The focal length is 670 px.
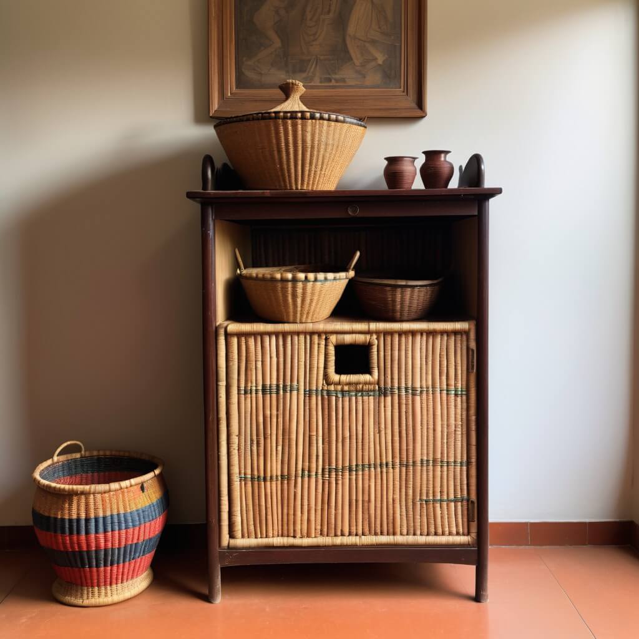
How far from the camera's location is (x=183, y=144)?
2.36 metres

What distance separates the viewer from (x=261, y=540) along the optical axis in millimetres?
2025

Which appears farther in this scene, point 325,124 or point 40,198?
point 40,198

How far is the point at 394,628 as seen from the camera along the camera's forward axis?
1.91m

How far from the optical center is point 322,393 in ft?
6.52

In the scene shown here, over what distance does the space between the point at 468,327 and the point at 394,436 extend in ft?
1.28

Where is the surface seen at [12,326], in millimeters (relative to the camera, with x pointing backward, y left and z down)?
(-2404, 1094, 26)

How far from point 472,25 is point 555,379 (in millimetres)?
1275

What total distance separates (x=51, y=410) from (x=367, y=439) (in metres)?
1.19

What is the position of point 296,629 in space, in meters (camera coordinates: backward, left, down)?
(-1.90, 0.06, 0.88)

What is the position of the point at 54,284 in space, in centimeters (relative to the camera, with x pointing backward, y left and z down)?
(-240, 94, -13)

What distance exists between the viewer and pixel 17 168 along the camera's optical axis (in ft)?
7.75

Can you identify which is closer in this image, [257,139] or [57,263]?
[257,139]

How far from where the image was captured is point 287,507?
202cm

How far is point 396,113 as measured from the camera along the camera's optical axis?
233 cm

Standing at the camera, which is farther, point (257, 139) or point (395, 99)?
point (395, 99)

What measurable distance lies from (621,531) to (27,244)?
92.7 inches

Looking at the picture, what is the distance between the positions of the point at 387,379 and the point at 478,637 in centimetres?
75

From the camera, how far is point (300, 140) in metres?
1.93

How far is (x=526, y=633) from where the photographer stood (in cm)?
187

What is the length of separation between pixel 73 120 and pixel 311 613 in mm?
1806
